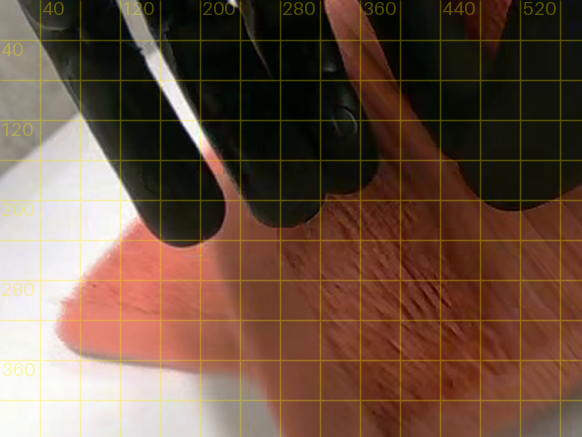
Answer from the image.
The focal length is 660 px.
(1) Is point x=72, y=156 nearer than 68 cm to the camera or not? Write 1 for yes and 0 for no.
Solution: 1
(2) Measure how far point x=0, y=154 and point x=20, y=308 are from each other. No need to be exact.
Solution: 33 cm
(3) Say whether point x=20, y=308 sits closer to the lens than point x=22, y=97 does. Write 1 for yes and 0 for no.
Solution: 1
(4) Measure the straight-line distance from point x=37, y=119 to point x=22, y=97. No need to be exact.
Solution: 2 cm
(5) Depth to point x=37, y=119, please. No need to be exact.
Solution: 59 cm
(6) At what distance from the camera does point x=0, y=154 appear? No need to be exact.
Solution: 59 cm
